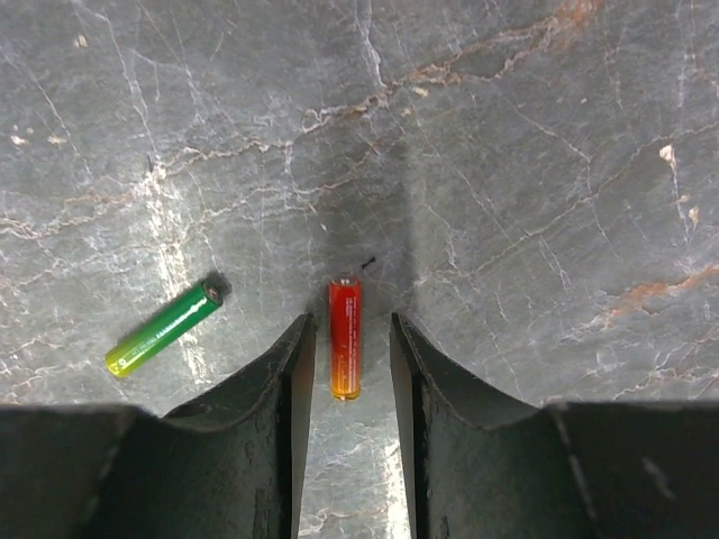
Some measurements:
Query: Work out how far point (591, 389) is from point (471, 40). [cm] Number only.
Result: 13.5
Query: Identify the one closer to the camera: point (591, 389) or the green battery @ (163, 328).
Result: green battery @ (163, 328)
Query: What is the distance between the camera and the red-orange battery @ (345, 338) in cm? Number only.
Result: 14.5
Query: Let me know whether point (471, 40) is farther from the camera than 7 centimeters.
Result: yes
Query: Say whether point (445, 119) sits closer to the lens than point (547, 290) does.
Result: yes
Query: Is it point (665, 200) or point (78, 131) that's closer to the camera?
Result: point (78, 131)
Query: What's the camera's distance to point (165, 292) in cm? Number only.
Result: 14.6
